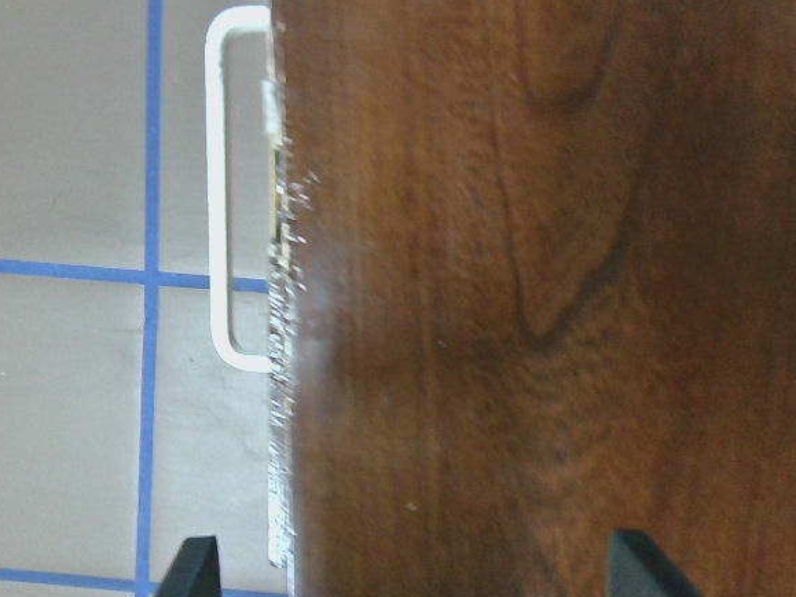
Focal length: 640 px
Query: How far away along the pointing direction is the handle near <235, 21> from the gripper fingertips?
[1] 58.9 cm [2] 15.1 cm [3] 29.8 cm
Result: 2
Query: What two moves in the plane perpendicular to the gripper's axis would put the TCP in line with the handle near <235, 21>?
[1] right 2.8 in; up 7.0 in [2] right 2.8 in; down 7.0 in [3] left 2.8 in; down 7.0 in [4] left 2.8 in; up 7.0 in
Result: 4
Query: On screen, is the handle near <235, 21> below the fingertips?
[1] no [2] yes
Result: 1
